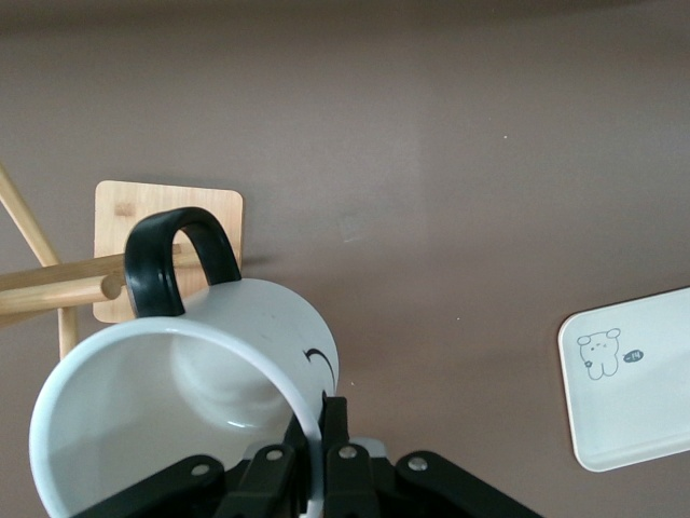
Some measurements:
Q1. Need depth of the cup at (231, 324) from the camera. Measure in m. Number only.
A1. 0.132

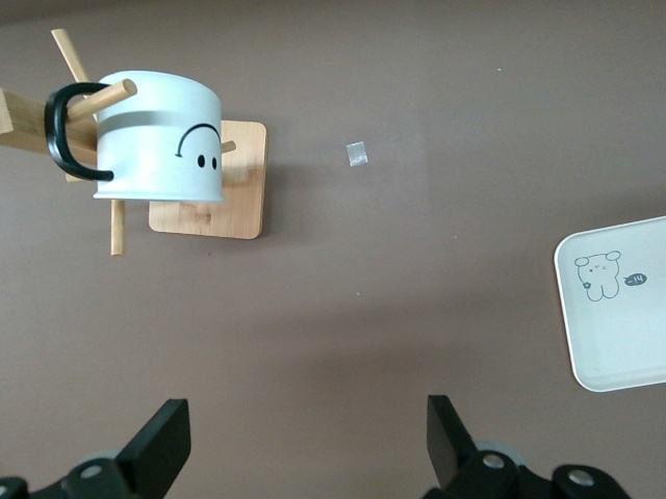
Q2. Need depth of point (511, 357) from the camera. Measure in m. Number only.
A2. 0.550

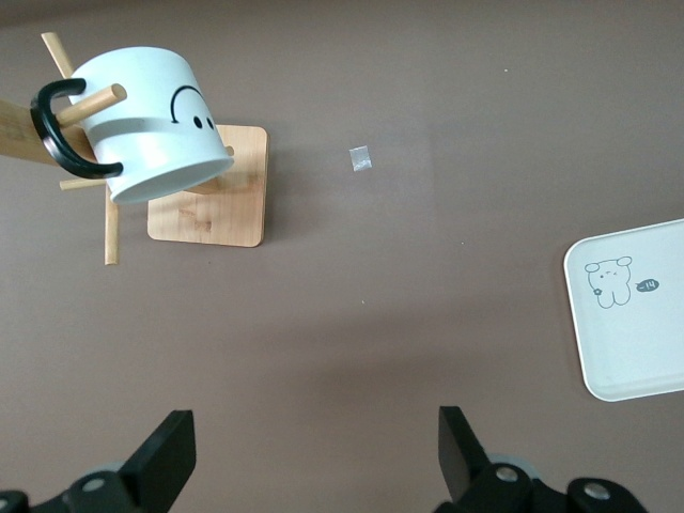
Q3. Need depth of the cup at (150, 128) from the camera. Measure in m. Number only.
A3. 0.254

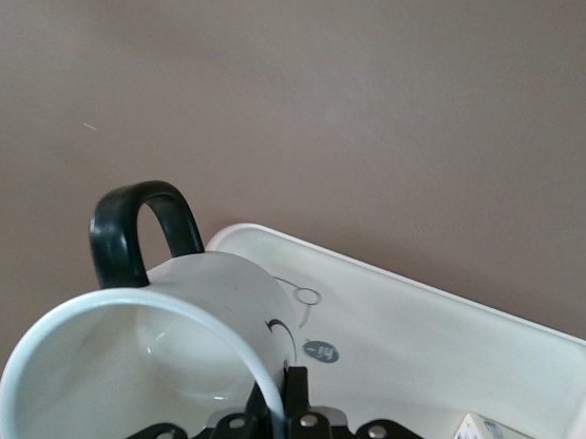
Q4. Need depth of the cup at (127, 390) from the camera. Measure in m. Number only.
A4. 0.180

